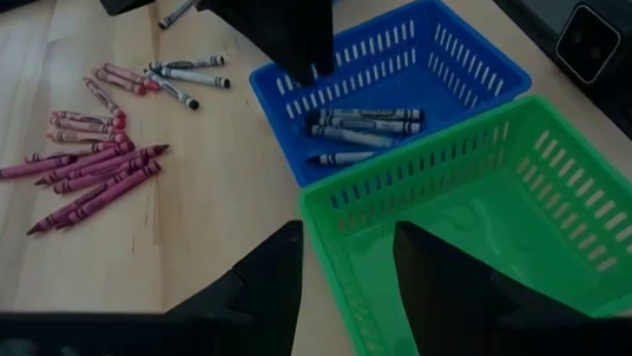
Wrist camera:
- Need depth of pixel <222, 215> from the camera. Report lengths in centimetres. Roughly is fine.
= 28
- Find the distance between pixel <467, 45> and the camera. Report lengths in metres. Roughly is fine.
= 0.26
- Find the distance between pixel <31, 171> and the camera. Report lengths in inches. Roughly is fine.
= 13
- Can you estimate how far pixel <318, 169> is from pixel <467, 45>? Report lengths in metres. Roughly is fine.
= 0.13
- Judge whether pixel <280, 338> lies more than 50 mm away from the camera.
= Yes.
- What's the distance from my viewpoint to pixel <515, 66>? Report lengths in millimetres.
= 231
